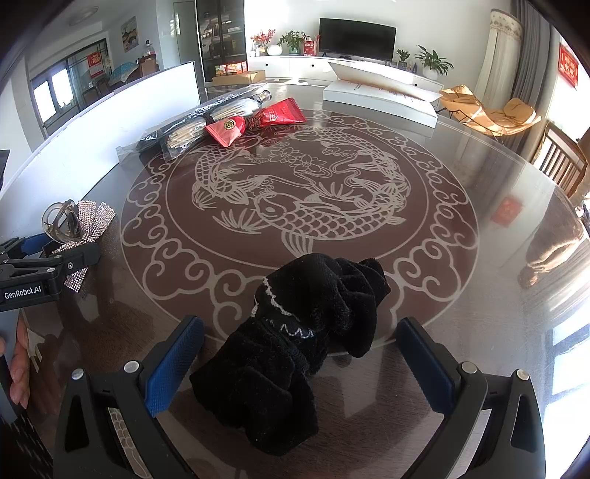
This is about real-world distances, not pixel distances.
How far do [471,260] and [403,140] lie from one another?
0.661 feet

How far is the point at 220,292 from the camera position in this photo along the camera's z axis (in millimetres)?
135

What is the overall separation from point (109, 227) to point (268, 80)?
10.794ft

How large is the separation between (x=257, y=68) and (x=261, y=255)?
11.503 feet

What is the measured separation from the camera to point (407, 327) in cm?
10.1

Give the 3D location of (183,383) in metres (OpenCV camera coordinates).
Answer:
(-0.064, 0.073, 0.100)

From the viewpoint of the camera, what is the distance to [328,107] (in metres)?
0.33

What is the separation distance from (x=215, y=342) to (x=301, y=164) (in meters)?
0.18

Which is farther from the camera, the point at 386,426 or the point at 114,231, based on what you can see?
the point at 114,231

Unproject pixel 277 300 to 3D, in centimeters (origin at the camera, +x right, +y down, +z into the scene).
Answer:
(-0.9, 2.0, 9.5)

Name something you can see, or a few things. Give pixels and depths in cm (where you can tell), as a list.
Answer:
- hair clip [76, 226]
- soft black scrunchie [295, 339]: 9.1 cm

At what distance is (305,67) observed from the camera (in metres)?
2.24

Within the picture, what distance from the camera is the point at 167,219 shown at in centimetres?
17.3

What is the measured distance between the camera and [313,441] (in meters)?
0.09

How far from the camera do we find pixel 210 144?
250mm

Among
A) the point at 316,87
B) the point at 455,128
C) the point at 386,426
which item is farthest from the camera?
the point at 316,87

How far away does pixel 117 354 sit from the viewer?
0.10m

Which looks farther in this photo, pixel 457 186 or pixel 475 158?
pixel 475 158
